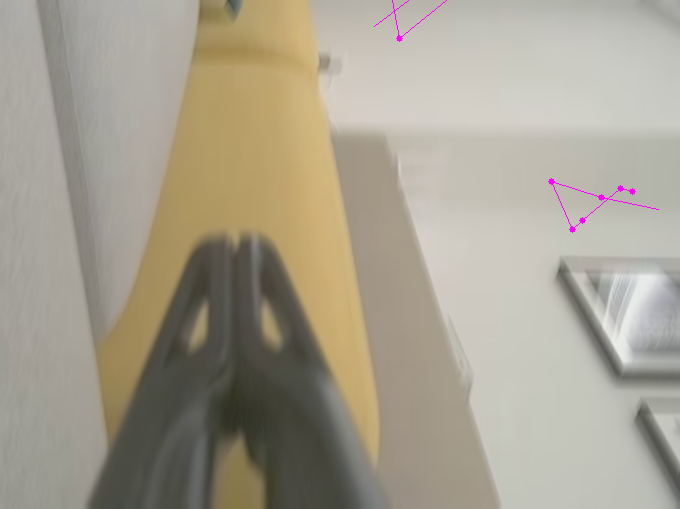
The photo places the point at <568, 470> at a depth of 1.5 meters.
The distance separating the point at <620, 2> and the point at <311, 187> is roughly 2.7 meters.
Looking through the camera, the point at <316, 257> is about 1.1 meters away.
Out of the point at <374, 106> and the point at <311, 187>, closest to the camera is the point at <311, 187>.
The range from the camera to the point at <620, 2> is 3.4 meters.
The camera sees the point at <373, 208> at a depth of 1.8 meters.
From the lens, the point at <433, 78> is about 2.4 meters away.
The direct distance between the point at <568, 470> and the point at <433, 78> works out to 1.4 meters.
